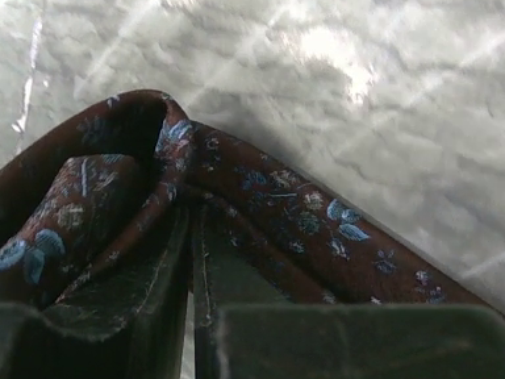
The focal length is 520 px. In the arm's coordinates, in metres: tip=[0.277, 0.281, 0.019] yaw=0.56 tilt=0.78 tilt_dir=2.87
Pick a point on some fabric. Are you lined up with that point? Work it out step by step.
Fabric: at (55, 221)
Going straight down, the gripper lands at: (205, 209)
Gap right in the picture ≈ -0.002 m
Gap up in the picture ≈ 0.016 m (as if seen from straight overhead; perspective puts the point's pixel below the landing spot)
Picture right, in the arm's axes = (cos(yaw), sin(yaw)) = (cos(0.56), sin(0.56)) = (0.847, 0.531)
Picture up, in the arm's axes = (-sin(yaw), cos(yaw)) = (-0.531, 0.847)
Move = gap right * picture right + gap up * picture up = -0.002 * (0.847, 0.531) + 0.016 * (-0.531, 0.847) = (-0.010, 0.012) m
Goal = tip + move = (0.277, 0.281) + (-0.010, 0.012) = (0.267, 0.293) m
Distance to move = sqrt((-0.010)^2 + 0.012^2) = 0.016 m
Lined up (within 0.02 m)? 0.016 < 0.02, so yes
